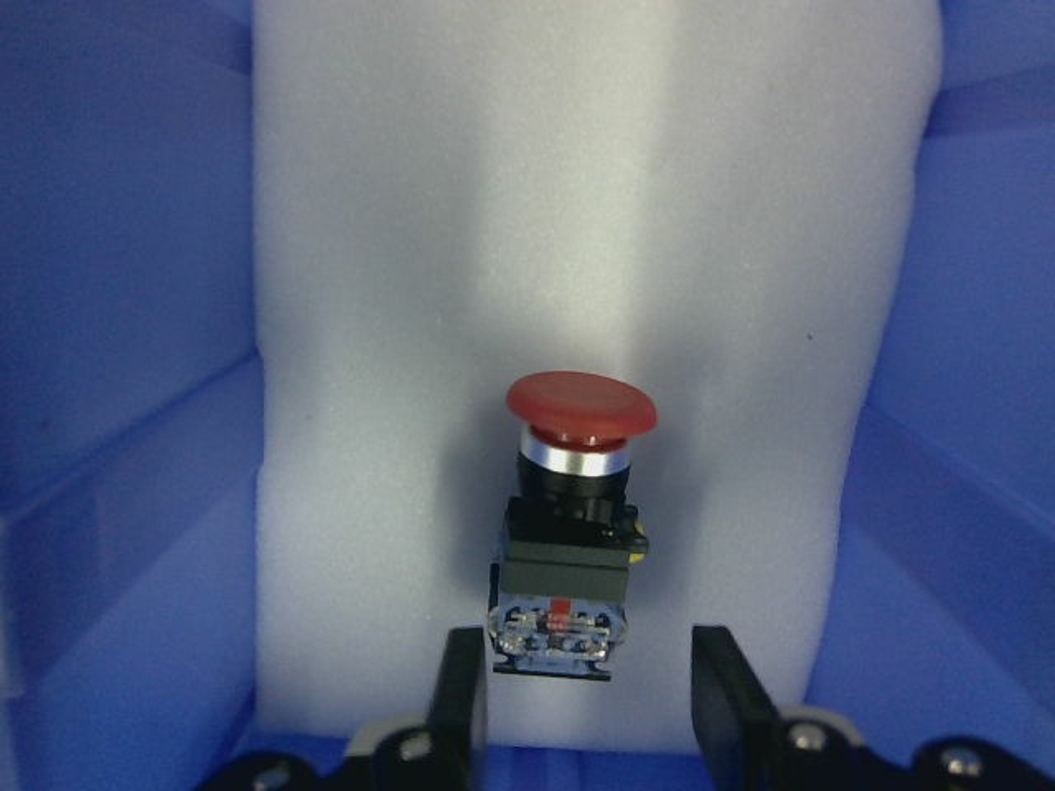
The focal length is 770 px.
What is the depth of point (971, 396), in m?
0.176
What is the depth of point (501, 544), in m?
0.207
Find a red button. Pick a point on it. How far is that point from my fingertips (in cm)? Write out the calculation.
Where the fingertips would meet: at (587, 671), depth ≈ 16.0 cm
Red button: at (581, 411), depth ≈ 19.1 cm
Forward = object depth - fingertip depth = 19.1 - 16.0 = 3.1 cm
Right of the fingertips ≈ 0.1 cm
Down from the fingertips ≈ -5.4 cm
Total distance = √(forward² + right² + down²) = √(3.1² + 0.1² + (-5.4)²) = 6.2 cm
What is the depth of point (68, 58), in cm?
11.9
